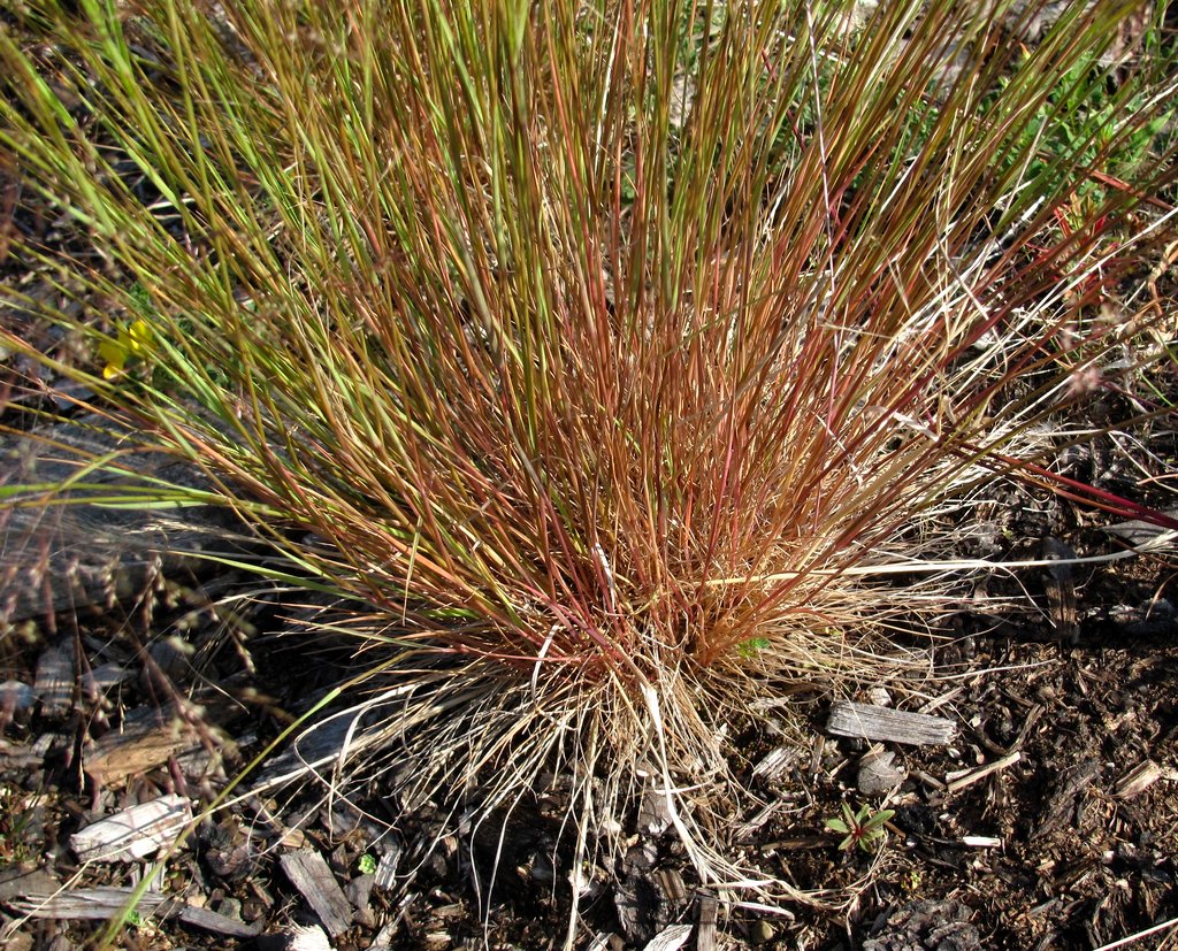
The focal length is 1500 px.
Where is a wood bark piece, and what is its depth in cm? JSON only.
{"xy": [119, 899], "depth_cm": 58.6}
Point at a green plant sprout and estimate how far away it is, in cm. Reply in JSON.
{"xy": [862, 828], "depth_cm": 55.4}
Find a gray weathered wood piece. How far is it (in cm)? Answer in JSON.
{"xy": [887, 723], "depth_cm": 58.1}
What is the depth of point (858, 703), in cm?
58.8
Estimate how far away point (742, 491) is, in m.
0.546
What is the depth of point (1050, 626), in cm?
59.8
